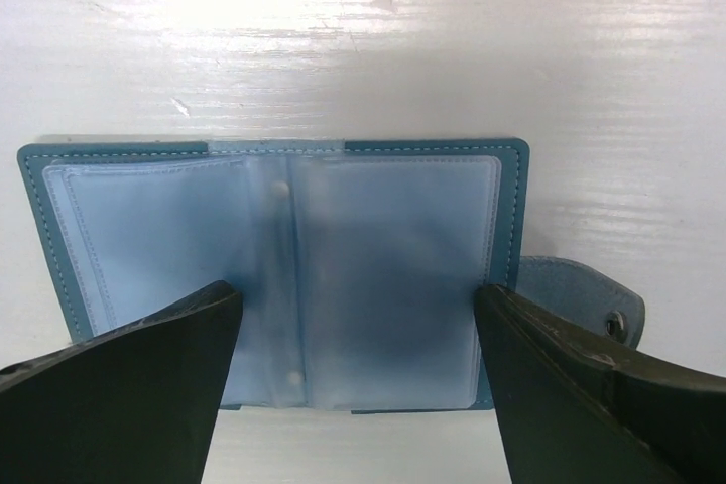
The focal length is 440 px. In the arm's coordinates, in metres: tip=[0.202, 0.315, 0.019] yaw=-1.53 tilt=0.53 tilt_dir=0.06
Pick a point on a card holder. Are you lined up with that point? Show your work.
Card holder: at (356, 237)
Where the gripper would land: (356, 293)
Gap right in the picture ≈ 0.000 m
Gap up in the picture ≈ 0.021 m
Picture right, in the arm's axes = (cos(yaw), sin(yaw)) = (cos(-1.53), sin(-1.53)) = (0.041, -0.999)
Picture up, in the arm's axes = (-sin(yaw), cos(yaw)) = (0.999, 0.041)
Move = gap right × picture right + gap up × picture up = 0.000 × (0.041, -0.999) + 0.021 × (0.999, 0.041) = (0.021, 0.001) m
New position = tip + move = (0.202, 0.315) + (0.021, 0.001) = (0.223, 0.316) m
Distance to move = √(0.021² + 0.001²) = 0.021 m
Lined up (within 0.02 m)? 0.021 ≥ 0.02, so no
